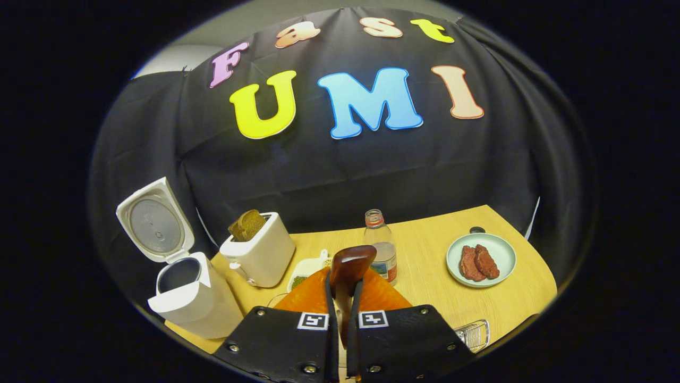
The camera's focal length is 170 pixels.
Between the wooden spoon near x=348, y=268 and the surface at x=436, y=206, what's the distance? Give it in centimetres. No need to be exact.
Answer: Best guess: 67 cm.
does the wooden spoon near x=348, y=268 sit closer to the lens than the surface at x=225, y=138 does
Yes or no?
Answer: Yes
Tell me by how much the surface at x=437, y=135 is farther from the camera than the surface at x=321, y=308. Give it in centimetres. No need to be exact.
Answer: It's 47 cm farther away.
